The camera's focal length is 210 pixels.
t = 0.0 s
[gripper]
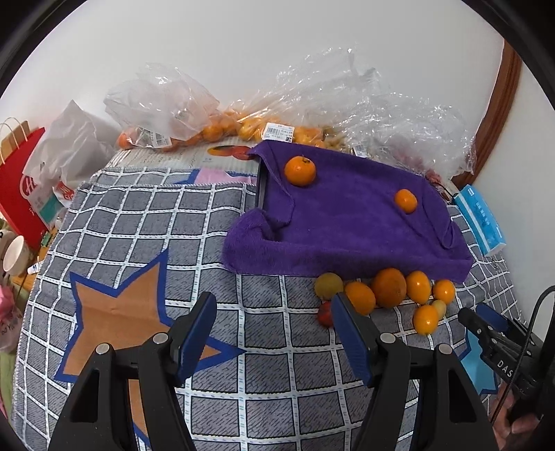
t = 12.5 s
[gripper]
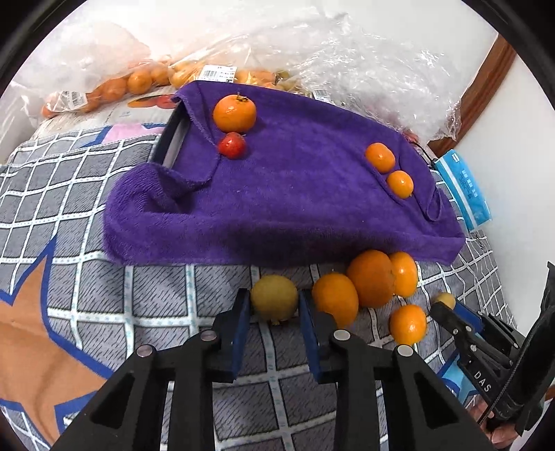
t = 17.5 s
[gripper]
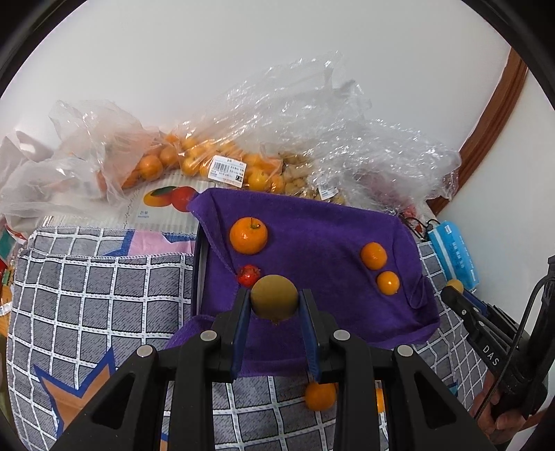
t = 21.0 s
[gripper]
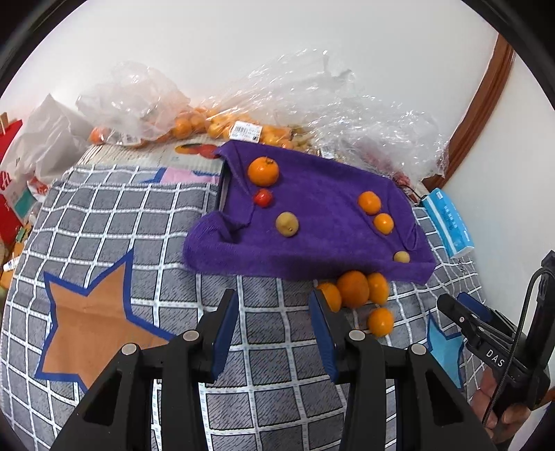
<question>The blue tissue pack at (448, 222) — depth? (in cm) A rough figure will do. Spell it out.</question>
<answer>thirty-four centimetres</answer>
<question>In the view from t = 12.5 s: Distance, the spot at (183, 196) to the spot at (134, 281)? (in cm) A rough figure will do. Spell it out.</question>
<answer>seven centimetres</answer>
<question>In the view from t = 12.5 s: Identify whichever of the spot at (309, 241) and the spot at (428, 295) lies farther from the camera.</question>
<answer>the spot at (428, 295)</answer>
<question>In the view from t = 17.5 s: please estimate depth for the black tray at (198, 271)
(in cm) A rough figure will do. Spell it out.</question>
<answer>twenty centimetres</answer>
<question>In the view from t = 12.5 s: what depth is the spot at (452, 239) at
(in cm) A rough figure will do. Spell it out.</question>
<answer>seventeen centimetres</answer>
